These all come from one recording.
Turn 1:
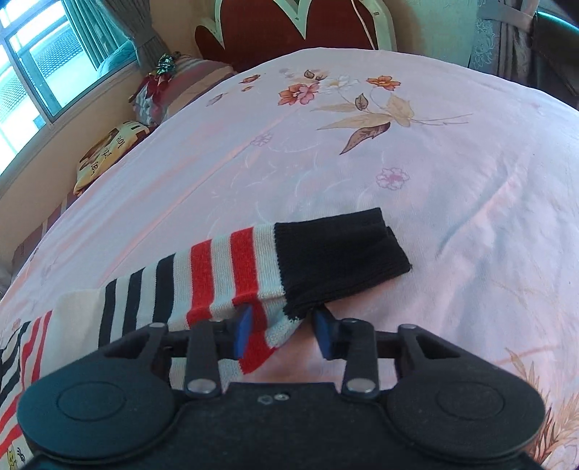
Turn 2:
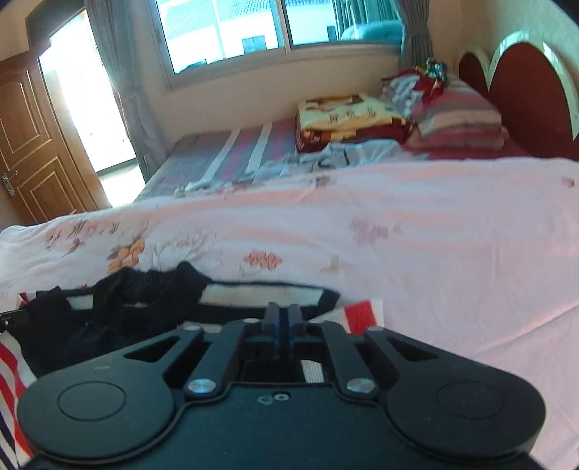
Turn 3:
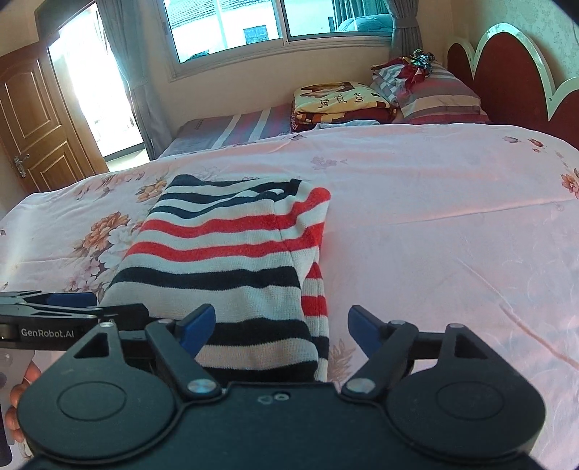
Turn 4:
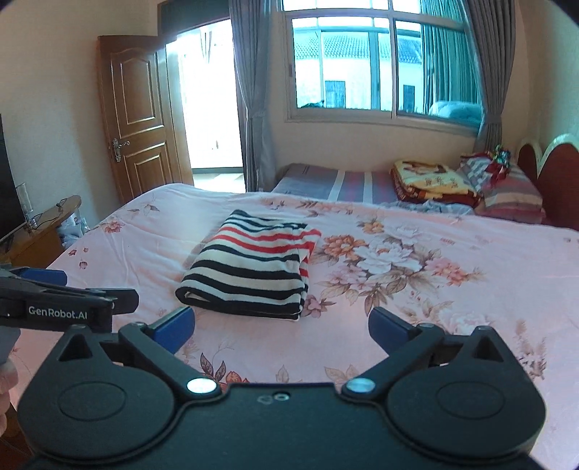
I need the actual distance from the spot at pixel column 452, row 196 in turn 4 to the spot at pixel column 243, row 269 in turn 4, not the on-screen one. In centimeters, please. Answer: 137.1 cm.
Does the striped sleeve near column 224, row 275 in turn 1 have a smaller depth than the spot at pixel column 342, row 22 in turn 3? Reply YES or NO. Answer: YES.
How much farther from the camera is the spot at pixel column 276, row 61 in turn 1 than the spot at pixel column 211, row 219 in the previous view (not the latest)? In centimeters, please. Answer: 16.7 cm.
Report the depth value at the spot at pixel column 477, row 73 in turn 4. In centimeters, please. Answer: 131.8 cm.
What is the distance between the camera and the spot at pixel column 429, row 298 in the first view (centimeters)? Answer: 12.7 cm.
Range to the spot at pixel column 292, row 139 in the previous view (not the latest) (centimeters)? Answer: 46.4 cm.
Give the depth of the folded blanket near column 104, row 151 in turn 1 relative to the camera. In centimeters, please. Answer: 107.2 cm.
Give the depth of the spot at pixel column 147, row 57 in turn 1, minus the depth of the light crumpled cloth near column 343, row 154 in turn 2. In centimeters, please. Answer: 42.8 cm.
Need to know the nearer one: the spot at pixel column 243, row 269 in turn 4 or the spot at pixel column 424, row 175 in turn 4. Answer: The spot at pixel column 243, row 269 in turn 4.
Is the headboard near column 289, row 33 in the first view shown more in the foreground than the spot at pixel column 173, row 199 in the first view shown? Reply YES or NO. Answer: NO.
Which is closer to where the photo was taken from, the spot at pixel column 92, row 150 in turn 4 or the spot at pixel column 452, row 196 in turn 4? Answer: The spot at pixel column 452, row 196 in turn 4.
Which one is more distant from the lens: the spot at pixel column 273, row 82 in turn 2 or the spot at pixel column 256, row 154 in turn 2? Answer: The spot at pixel column 273, row 82 in turn 2.
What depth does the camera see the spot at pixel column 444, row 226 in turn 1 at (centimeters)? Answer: 14.8 cm.
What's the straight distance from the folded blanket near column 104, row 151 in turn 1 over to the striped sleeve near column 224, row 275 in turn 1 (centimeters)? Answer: 135.6 cm.
